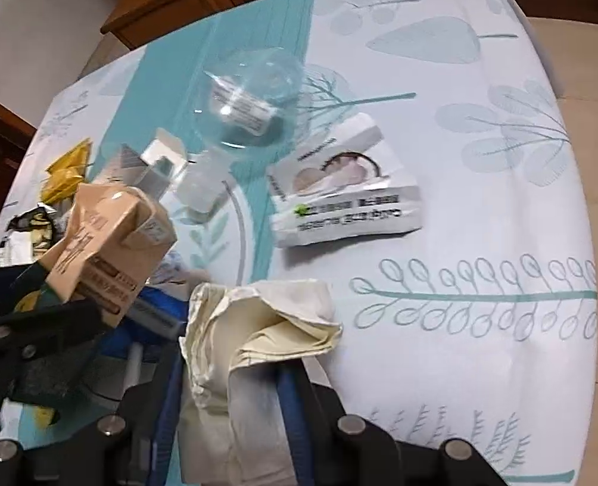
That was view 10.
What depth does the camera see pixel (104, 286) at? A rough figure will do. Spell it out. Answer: twelve centimetres
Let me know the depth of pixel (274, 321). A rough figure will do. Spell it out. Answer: ten centimetres
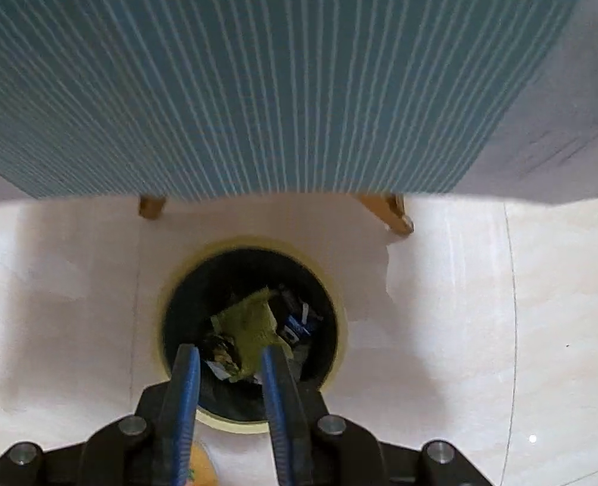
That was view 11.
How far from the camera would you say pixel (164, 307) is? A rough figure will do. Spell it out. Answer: forty-two centimetres
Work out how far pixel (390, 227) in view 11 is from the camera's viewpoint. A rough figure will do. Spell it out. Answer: sixty-five centimetres
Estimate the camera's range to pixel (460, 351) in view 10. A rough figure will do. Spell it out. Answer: fifteen centimetres
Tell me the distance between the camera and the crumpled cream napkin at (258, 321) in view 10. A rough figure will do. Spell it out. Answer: ten centimetres
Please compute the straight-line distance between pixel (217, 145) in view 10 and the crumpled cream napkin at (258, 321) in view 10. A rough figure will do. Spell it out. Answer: nineteen centimetres
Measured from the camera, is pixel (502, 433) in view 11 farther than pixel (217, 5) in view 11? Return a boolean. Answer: true
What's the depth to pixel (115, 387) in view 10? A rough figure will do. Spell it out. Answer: twenty-one centimetres
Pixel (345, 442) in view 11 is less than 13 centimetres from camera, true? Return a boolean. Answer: true
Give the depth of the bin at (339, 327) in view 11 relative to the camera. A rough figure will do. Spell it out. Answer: forty-two centimetres
